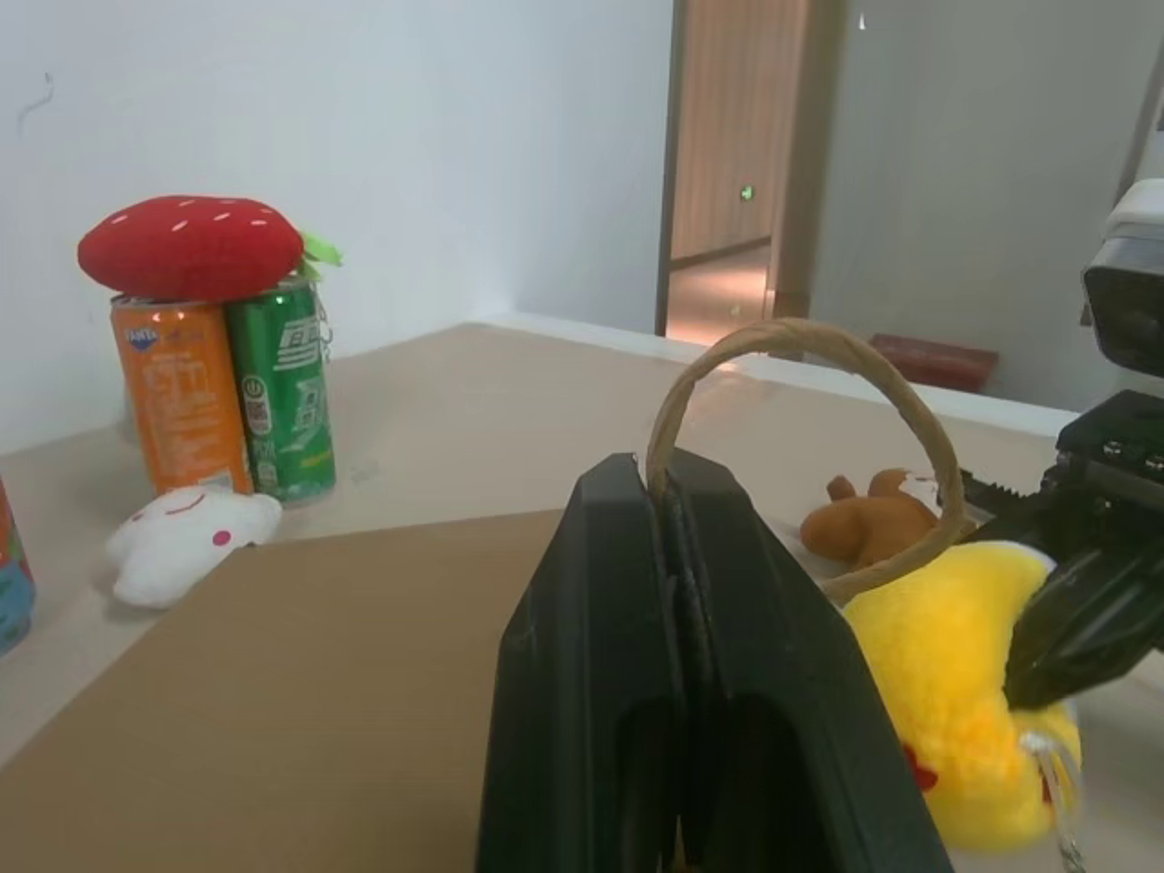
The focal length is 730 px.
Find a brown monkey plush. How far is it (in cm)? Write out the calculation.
Location: (875, 519)
Endpoints: (812, 552), (903, 491)
Size in pixels = √((903 − 812)² + (552 − 491)²) = 110 px
Physical size ≈ 6.5 cm
Distance from the camera = focal length × physical size ÷ size in pixels = 730 × 6.5 ÷ 110 = 43.1 cm
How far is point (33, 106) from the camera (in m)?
0.52
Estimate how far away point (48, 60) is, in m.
0.52
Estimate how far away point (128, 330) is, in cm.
40.0
